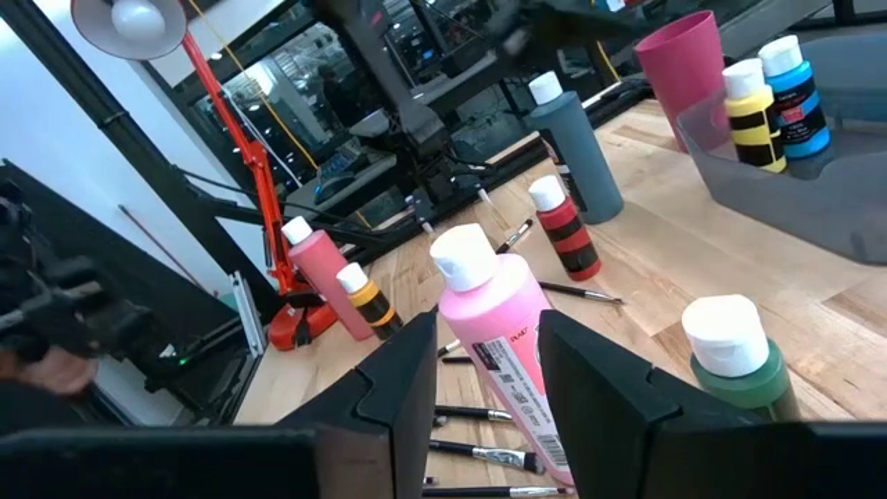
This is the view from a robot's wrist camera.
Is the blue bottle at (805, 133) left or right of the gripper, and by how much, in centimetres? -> Right 29.7 centimetres
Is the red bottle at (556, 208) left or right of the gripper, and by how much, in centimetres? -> Right 8.1 centimetres
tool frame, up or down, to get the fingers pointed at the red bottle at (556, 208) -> Down
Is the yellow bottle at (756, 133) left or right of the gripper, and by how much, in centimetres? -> Right 25.5 centimetres
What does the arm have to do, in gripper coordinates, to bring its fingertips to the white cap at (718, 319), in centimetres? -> Right 9.4 centimetres / down 3.1 centimetres / forward 5.8 centimetres
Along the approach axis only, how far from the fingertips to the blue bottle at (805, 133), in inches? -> 11.9 inches
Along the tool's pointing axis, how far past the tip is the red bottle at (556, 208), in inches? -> 11.3 inches
